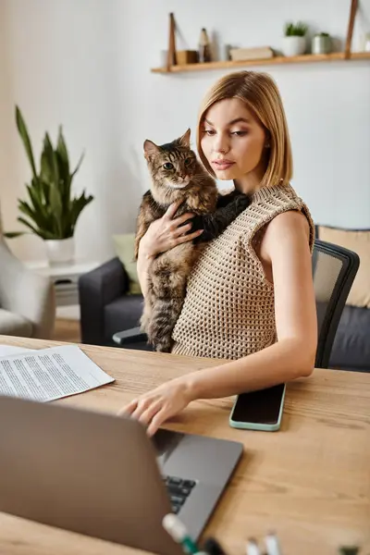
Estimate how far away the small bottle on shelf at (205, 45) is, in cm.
329.7
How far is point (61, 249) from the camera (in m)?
3.609
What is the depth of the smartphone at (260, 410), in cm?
103.7
